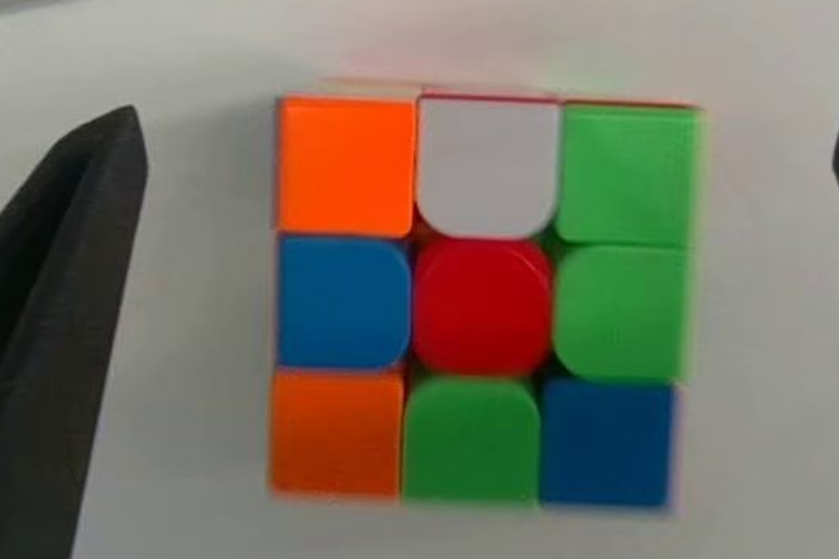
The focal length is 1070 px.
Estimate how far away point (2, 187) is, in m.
0.204
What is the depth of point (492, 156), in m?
0.143
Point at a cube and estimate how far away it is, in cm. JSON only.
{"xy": [601, 419], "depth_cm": 14.6}
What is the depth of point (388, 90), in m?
0.195
